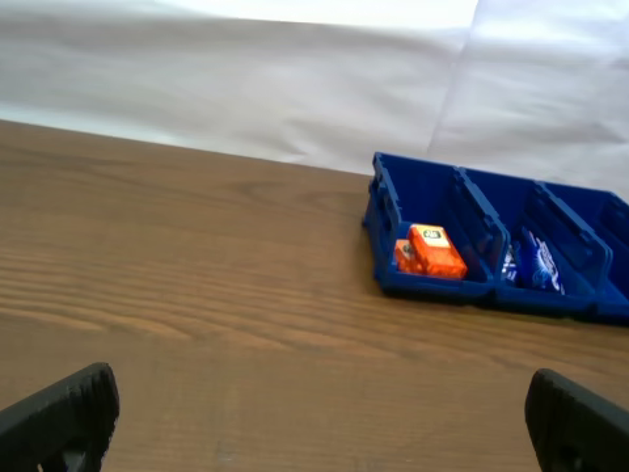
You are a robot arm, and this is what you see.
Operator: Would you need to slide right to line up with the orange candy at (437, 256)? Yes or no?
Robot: Yes.
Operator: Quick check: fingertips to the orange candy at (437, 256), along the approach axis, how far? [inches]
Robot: 10.6 in or so.
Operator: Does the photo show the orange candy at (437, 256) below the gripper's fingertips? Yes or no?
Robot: No.
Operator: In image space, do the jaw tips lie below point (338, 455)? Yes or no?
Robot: No.
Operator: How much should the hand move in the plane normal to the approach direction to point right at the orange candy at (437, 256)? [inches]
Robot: Move 3.7 in right and 4.4 in down.
